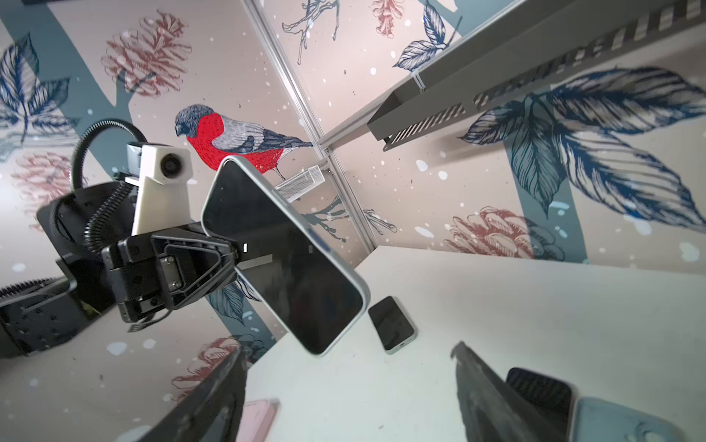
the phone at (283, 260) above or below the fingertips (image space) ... above
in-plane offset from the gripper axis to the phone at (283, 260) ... 2.1 inches to the left; 1.0 inches down
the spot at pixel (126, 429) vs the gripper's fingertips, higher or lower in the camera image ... lower
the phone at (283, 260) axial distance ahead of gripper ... 3.7 inches
